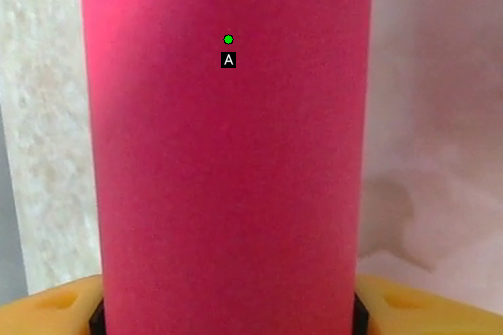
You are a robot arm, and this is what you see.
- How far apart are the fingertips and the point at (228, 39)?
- 52 mm
